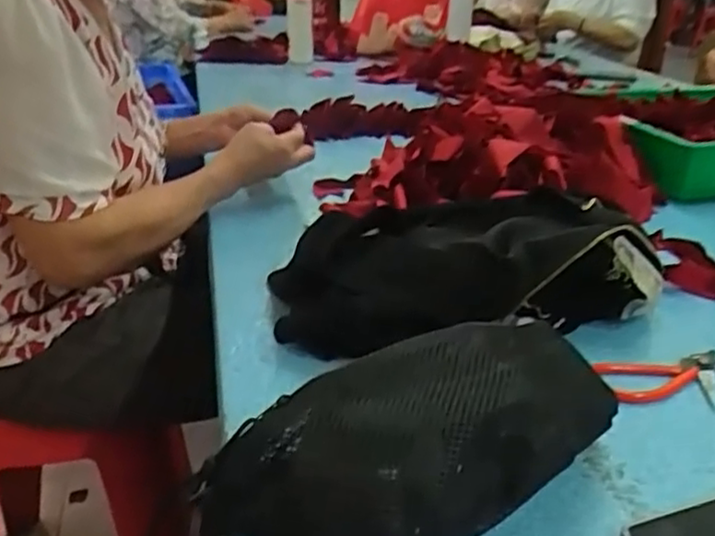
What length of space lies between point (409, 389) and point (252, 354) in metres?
0.22

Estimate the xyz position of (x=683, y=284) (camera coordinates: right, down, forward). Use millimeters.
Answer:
(318, 16, 679)

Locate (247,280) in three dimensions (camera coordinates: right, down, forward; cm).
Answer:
(-11.0, 1.2, 69.2)

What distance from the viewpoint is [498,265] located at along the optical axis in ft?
1.90

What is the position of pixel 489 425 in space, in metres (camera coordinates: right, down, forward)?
(0.071, 0.084, 0.371)

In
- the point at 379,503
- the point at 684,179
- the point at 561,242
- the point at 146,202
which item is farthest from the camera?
the point at 684,179

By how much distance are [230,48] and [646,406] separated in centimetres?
160.3

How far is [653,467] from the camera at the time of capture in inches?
17.96

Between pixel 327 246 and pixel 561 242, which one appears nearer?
pixel 561 242

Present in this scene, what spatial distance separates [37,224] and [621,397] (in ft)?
1.78

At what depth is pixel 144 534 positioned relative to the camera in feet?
3.18

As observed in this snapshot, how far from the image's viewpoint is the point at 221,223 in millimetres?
845

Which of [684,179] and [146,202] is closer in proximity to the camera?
[146,202]

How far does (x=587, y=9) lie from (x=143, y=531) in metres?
1.96

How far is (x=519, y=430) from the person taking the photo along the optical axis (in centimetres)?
37.4

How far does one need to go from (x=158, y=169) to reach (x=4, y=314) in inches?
9.28

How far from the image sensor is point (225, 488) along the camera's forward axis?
391mm

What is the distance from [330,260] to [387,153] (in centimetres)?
31.3

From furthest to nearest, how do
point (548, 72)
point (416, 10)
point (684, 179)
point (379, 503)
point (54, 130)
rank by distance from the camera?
point (416, 10) > point (548, 72) > point (684, 179) > point (54, 130) > point (379, 503)

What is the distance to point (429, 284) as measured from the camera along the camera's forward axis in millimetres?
580

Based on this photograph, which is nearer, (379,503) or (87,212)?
(379,503)

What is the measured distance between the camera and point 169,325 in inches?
35.43

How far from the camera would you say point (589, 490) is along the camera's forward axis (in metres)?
0.44
